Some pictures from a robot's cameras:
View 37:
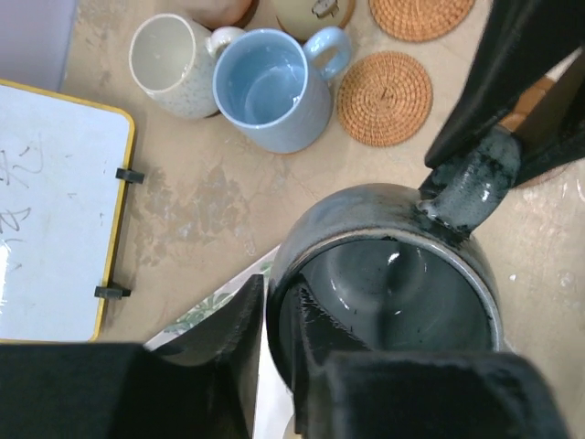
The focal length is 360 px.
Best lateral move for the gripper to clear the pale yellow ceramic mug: right.
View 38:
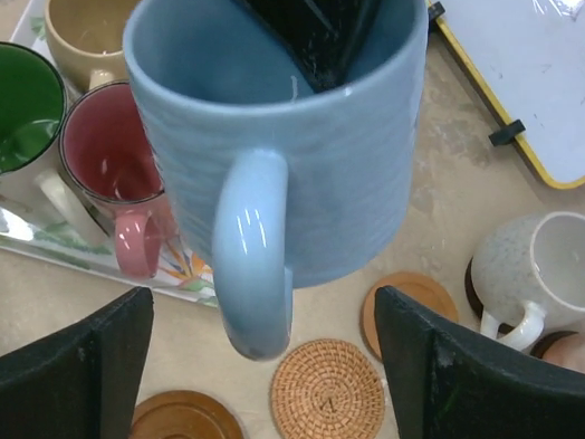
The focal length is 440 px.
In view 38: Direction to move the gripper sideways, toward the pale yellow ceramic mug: left.
